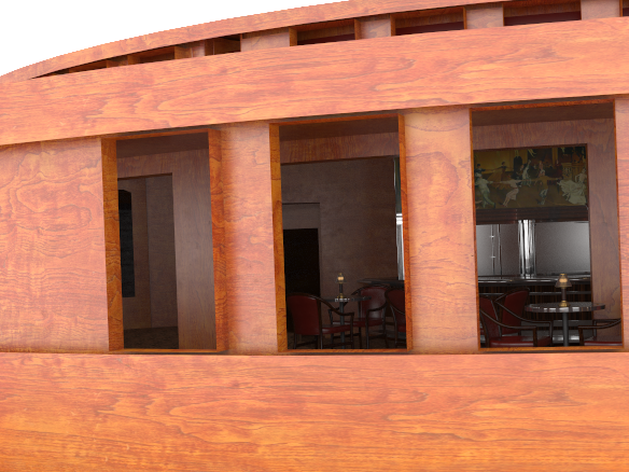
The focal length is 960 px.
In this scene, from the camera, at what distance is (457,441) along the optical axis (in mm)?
5563

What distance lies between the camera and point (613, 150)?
311 inches

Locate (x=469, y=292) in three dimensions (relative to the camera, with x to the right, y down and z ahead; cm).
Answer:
(94, 34, 576)

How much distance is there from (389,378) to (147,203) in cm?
1120

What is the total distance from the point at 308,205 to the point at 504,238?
3691 millimetres

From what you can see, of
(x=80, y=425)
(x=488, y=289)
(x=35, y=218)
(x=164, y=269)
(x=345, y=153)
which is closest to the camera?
(x=80, y=425)

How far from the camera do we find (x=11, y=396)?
6873 millimetres

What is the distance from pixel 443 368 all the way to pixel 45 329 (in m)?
3.04

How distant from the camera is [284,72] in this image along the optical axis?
5.91m

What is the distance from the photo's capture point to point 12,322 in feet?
23.6

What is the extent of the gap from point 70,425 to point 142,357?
79 centimetres

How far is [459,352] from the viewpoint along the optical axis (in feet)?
19.0

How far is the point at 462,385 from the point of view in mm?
5556

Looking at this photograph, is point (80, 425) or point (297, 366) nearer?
point (297, 366)

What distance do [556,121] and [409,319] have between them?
119 inches

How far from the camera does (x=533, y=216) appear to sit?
56.7 feet

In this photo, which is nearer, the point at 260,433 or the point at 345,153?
the point at 260,433

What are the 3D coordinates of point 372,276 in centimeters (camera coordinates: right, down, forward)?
(105, 73, 1726)

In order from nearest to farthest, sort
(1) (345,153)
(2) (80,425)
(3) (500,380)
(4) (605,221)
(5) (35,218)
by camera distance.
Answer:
(3) (500,380)
(2) (80,425)
(5) (35,218)
(4) (605,221)
(1) (345,153)

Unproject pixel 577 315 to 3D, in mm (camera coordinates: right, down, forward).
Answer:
(4034, 1213, 14413)

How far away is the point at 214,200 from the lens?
20.4ft

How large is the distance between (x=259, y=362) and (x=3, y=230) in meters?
2.45

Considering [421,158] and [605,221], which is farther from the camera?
[605,221]
